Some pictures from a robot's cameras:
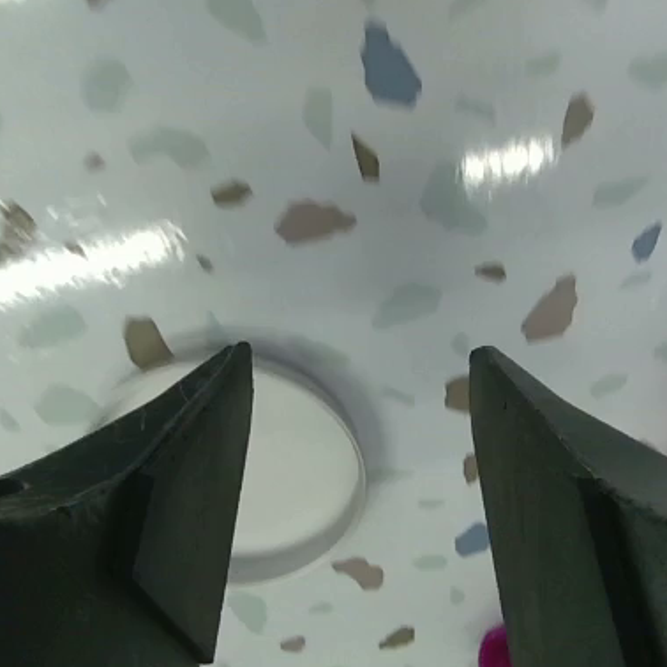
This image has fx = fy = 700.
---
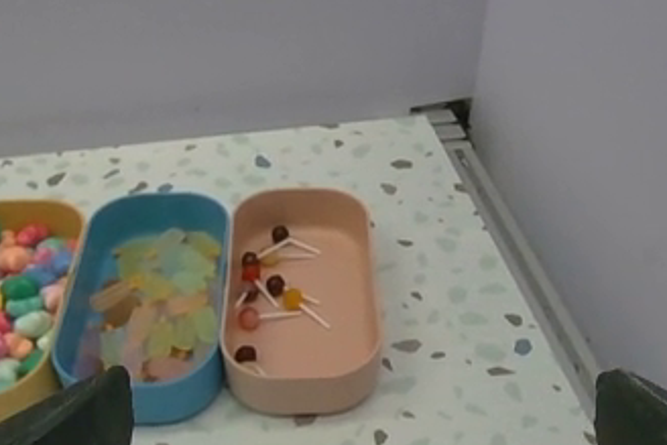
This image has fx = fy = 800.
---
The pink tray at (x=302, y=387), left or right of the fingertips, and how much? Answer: 1.5 in left.
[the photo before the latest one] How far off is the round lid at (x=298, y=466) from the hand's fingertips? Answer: 3.2 in.
